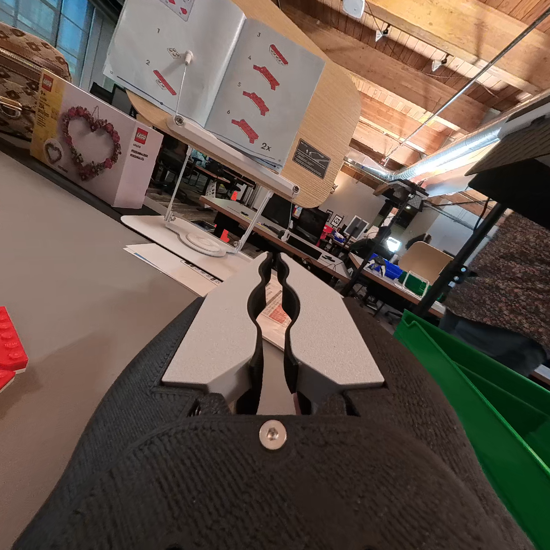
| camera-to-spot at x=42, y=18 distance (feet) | 15.6 |
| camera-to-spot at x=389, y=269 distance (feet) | 6.2 |
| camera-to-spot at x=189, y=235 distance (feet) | 1.3 |
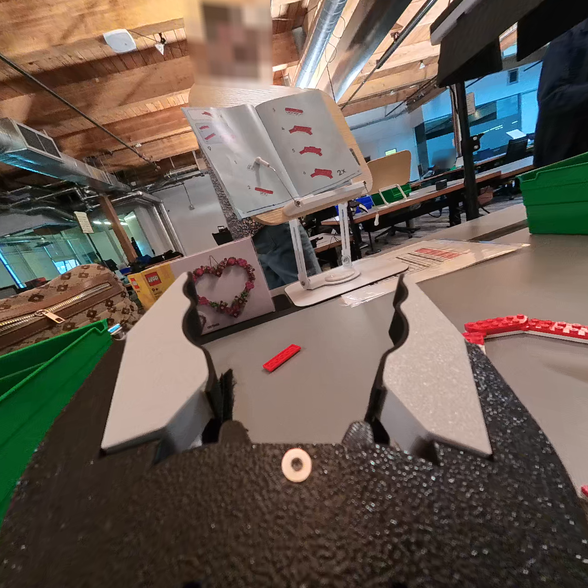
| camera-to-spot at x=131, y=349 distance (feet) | 0.3 |
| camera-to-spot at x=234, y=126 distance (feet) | 1.2 |
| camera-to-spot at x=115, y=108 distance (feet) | 11.8 |
